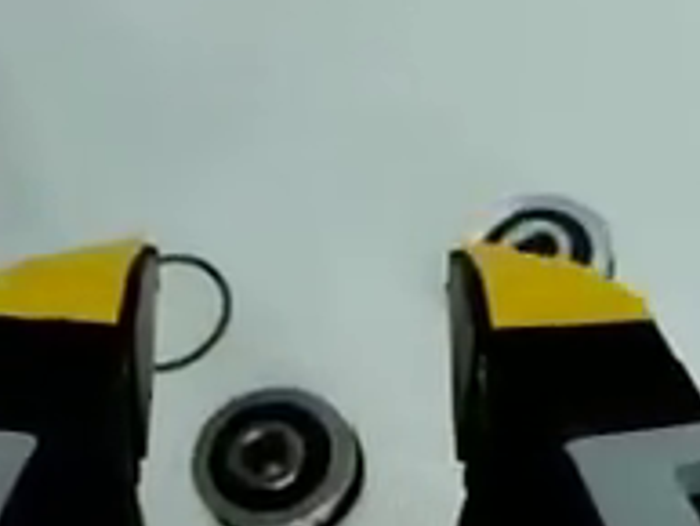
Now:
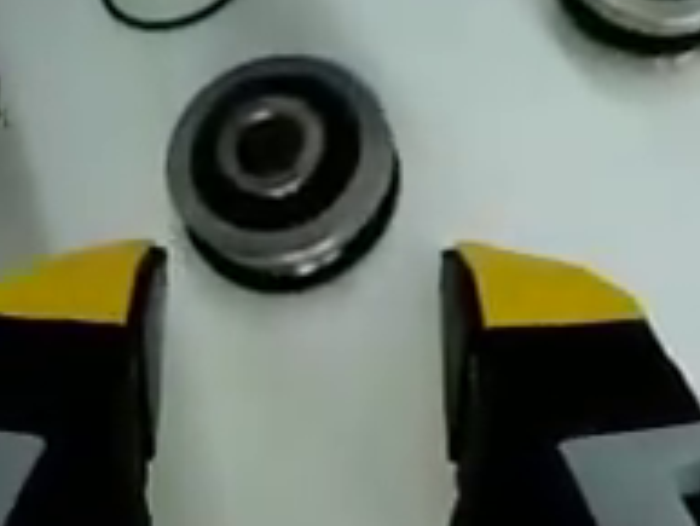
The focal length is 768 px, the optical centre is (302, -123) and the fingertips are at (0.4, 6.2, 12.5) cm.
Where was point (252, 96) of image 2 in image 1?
[246, 422]
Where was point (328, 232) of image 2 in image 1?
[317, 506]
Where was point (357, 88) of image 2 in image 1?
[324, 408]
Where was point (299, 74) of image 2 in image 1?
[280, 402]
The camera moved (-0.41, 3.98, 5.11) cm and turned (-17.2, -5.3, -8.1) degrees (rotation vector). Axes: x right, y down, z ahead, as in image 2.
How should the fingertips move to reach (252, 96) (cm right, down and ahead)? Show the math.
Same point in image 1: (246, 422)
Lens distortion: too large to triangulate
Depth by eye ≈ 13.7 cm
Right of the camera = (x - centre x) · depth / focal length = (252 - 302) · 13.7 / 768 = -0.9 cm
Down from the camera = (y - centre y) · depth / focal length = (96 - (-123)) · 13.7 / 768 = 3.9 cm
Offset = (right, down, depth) - fingertips = (-0.9, 3.9, 13.7) - (0.4, 6.2, 12.5) = (-1.3, -2.3, 1.2) cm
Between the fingers? no
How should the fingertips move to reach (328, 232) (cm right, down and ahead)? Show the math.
Same point in image 1: (317, 506)
Lens distortion: too large to triangulate
Depth by eye ≈ 11.7 cm
Right of the camera ≈ 0.4 cm
Down from the camera ≈ 5.9 cm
Offset = (right, down, depth) - fingertips = (0.4, 5.9, 11.7) - (0.4, 6.2, 12.5) = (0.0, -0.3, -0.8) cm
Between the fingers? yes
